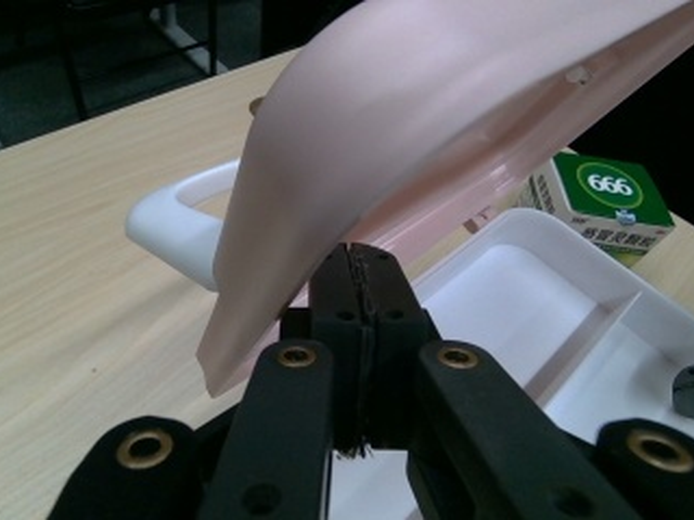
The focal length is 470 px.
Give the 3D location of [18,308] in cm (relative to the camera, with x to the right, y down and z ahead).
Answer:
(-23.5, 3.5, 31.5)

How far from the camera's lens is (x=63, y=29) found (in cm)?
104.3

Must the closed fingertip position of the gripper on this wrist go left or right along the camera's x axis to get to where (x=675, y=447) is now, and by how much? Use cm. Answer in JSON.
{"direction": "right", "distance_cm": 3.9}

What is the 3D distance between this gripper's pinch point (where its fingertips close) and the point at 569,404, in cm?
17.7

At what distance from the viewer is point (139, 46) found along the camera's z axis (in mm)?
1642

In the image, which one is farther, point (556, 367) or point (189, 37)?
point (189, 37)

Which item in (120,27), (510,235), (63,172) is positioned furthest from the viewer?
(120,27)

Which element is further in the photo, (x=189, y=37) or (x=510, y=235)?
(x=189, y=37)

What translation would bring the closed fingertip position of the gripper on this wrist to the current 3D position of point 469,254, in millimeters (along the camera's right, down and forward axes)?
(66, -9, 153)

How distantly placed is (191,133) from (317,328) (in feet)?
1.428

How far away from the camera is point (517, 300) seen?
0.270m

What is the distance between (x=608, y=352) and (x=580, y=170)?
203 mm

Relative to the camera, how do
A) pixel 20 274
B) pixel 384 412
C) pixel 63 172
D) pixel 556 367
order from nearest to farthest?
pixel 384 412 < pixel 556 367 < pixel 20 274 < pixel 63 172

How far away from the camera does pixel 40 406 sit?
0.918ft

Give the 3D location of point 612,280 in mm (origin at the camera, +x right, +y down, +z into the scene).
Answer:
(144, 11, 268)

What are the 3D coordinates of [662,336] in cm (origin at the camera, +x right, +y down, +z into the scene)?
(16.7, 4.1, 26.3)

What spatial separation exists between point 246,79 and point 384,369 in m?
0.528

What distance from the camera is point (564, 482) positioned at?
51mm

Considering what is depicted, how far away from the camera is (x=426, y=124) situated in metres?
0.071

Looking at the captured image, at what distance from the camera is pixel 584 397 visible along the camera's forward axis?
24.2cm

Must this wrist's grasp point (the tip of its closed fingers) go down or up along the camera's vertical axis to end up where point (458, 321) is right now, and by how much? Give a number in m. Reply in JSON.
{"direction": "down", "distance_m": 0.026}

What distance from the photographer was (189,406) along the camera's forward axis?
0.300 meters

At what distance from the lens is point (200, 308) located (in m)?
0.345

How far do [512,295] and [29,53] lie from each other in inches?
72.56

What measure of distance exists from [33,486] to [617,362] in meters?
0.330

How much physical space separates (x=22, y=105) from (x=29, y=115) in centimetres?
5.7

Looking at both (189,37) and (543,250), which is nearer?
(543,250)
